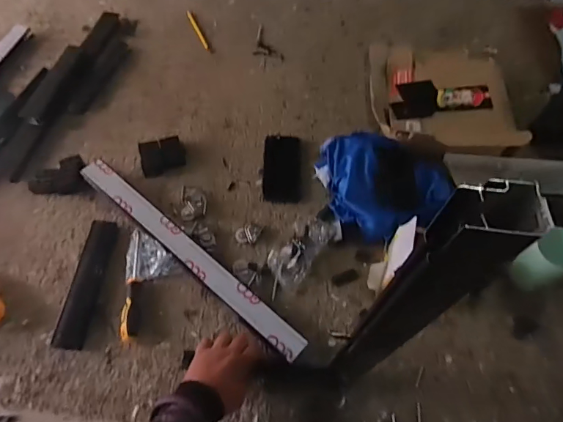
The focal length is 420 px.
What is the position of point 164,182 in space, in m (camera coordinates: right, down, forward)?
(-0.242, -0.060, 0.854)

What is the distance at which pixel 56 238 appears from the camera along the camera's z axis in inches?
30.69

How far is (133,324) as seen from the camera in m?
0.69

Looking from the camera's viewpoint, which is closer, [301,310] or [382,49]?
[301,310]

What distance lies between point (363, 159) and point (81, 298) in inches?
22.62

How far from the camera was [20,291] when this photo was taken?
2.359ft

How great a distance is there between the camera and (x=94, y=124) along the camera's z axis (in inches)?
36.83

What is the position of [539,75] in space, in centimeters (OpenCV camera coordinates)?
(64.1, -33.8, 104.6)

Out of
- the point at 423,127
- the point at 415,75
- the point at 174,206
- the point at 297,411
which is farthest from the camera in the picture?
the point at 415,75

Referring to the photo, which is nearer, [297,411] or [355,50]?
[297,411]

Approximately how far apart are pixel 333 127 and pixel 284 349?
0.51m

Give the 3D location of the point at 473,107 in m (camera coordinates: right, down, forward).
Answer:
(0.426, -0.230, 0.930)

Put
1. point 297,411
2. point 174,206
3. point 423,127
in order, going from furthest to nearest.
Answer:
point 423,127, point 174,206, point 297,411

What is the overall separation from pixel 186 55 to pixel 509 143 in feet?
2.54

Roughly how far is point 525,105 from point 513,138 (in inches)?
7.24

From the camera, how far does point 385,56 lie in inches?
40.81

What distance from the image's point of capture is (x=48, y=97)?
0.94 metres

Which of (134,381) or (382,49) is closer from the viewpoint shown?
(134,381)

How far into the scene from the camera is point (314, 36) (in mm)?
1098

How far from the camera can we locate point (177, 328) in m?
0.70

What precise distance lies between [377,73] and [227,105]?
1.220 feet

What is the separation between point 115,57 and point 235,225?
0.57 m

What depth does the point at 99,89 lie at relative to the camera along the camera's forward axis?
984mm
